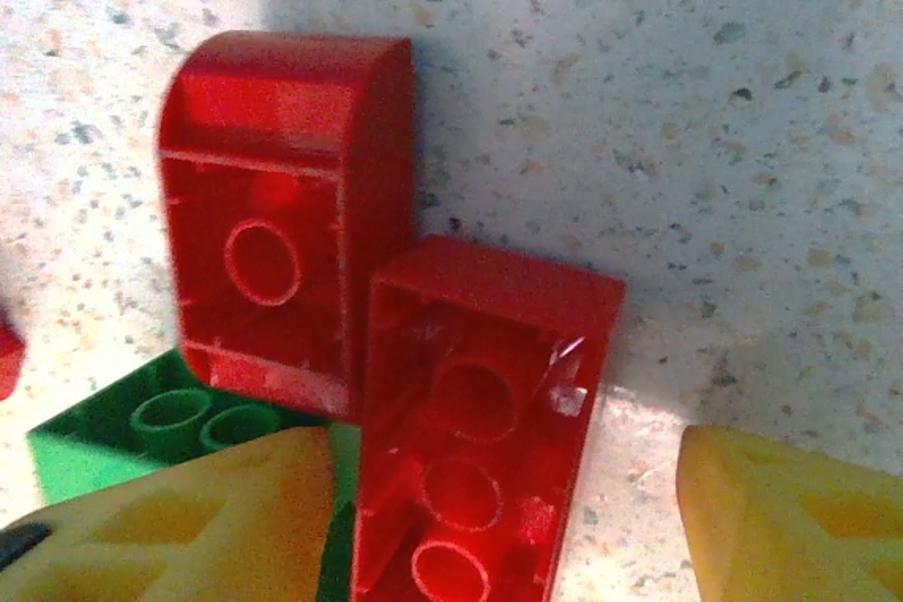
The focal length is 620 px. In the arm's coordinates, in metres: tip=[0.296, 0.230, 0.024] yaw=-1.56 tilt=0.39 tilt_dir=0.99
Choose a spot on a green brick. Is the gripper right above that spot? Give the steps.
Green brick: pixel (130, 436)
Going straight down, the gripper lands at: (504, 458)
Error right in the image ≈ -0.072 m
Error up in the image ≈ -0.007 m, after correcting for the viewing angle (in raw pixels, the point is above the landing spot)
Image right, in the arm's axes = (cos(yaw), sin(yaw)) = (cos(-1.56), sin(-1.56)) = (0.011, -1.000)
Image up, in the arm's axes = (-sin(yaw), cos(yaw)) = (1.000, 0.011)
Move = error right * image right + error up * image up = -0.072 * (0.011, -1.000) + (-0.007) * (1.000, 0.011) = (-0.008, 0.072) m
New position = tip + move = (0.296, 0.230) + (-0.008, 0.072) = (0.288, 0.302) m
Distance to move = sqrt((-0.008)^2 + 0.072^2) = 0.072 m
Lined up (within 0.02 m)? 0.072 >= 0.02, so no
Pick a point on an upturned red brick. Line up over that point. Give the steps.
Upturned red brick: pixel (485, 428)
Going straight down, the gripper lands at: (504, 458)
Error right in the image ≈ -0.001 m
Error up in the image ≈ 0.009 m
Image right, in the arm's axes = (cos(yaw), sin(yaw)) = (cos(-1.56), sin(-1.56)) = (0.011, -1.000)
Image up, in the arm's axes = (-sin(yaw), cos(yaw)) = (1.000, 0.011)
Move = error right * image right + error up * image up = -0.001 * (0.011, -1.000) + 0.009 * (1.000, 0.011) = (0.009, 0.001) m
New position = tip + move = (0.296, 0.230) + (0.009, 0.001) = (0.305, 0.231) m
Distance to move = sqrt(0.009^2 + 0.001^2) = 0.009 m
Already lined up (within 0.02 m)? 0.009 < 0.02, so yes
